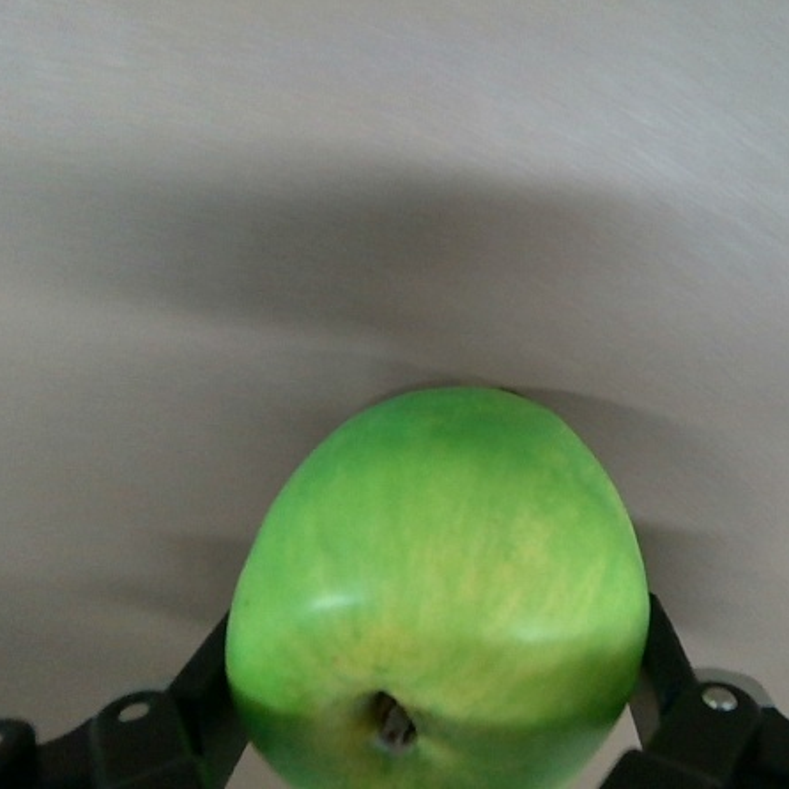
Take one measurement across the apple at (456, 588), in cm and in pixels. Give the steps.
Actual size: about 7.0 cm
Edges: (236, 588), (646, 588)
Size in the image = 646 - 236 = 410 px
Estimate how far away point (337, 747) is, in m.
0.107
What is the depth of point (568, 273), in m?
0.154
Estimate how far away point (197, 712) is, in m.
0.115
